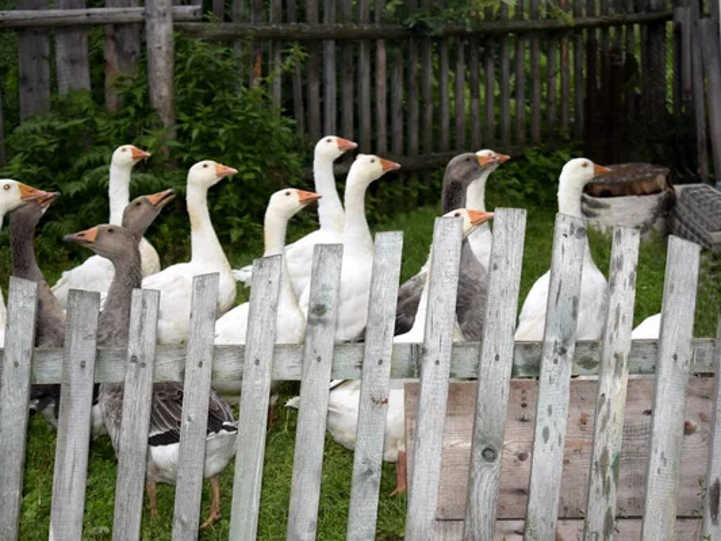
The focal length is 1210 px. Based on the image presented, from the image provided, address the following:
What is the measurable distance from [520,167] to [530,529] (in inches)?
359

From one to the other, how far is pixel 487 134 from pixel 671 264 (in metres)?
8.98

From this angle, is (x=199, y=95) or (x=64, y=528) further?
(x=199, y=95)

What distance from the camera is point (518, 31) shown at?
12880 mm

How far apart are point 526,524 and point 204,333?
4.44ft

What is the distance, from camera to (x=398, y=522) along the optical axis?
560cm

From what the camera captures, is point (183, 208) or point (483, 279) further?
point (183, 208)

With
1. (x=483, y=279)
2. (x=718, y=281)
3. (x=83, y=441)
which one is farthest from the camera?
(x=718, y=281)

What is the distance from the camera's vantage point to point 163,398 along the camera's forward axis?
549 centimetres

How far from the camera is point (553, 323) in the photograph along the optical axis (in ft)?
14.1

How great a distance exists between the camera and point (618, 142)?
43.1 ft

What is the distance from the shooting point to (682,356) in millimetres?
4327

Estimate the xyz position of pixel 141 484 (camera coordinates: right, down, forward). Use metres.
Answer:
(-0.78, 0.76, 4.33)

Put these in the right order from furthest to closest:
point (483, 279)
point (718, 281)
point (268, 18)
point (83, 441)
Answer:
point (268, 18)
point (718, 281)
point (483, 279)
point (83, 441)

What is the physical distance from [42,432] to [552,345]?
3.66 meters

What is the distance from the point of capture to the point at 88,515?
19.0ft

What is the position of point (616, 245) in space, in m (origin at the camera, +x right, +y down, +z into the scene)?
(0.90, -0.09, 4.27)

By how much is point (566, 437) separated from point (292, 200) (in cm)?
362

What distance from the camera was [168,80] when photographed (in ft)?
35.1

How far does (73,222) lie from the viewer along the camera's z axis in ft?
34.0

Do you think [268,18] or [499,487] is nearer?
[499,487]

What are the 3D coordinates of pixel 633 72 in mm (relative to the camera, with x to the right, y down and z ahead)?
(3033, -2200, 13411)

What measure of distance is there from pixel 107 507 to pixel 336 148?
4300 mm
